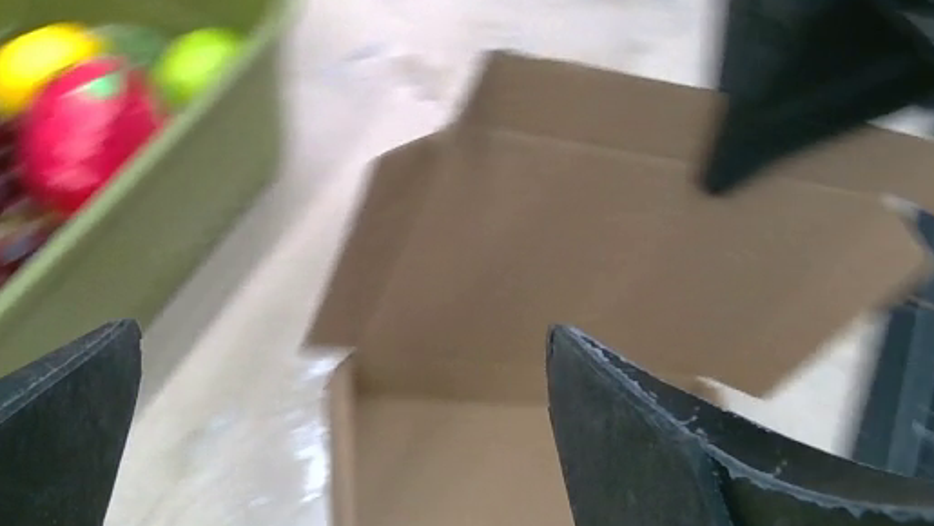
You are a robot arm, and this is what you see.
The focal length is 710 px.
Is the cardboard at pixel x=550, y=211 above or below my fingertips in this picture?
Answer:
The cardboard at pixel x=550, y=211 appears above the fingertips in the picture.
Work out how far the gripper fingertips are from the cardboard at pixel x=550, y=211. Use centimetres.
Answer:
13.5 cm from the fingertips.
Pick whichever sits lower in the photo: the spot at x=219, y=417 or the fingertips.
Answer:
In the photo, the spot at x=219, y=417 appears lower than the fingertips.
